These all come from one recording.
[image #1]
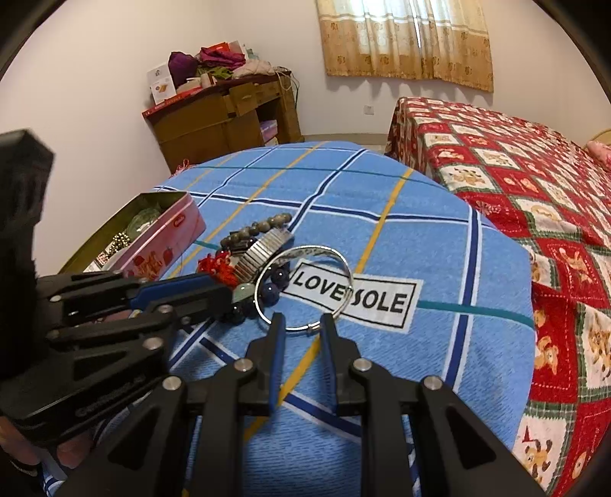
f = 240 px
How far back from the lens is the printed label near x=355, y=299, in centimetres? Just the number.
14.7
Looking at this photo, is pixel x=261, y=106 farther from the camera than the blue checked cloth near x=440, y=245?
yes
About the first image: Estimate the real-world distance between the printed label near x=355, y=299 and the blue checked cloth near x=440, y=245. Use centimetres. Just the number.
7.1
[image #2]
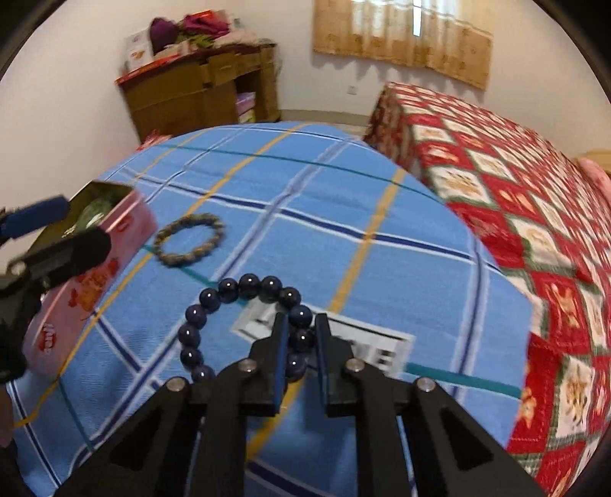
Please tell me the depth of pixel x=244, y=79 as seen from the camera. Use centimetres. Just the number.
132.4
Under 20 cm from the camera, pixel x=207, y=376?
yes
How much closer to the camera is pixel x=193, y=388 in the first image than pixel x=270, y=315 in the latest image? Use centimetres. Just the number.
7.2
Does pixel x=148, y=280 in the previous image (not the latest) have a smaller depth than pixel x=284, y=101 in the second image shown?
yes
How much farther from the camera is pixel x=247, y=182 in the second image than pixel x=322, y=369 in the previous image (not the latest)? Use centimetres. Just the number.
9.9
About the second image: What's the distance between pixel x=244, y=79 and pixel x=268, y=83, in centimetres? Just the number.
24.7
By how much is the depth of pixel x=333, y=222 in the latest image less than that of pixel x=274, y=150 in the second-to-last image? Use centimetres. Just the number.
20.2
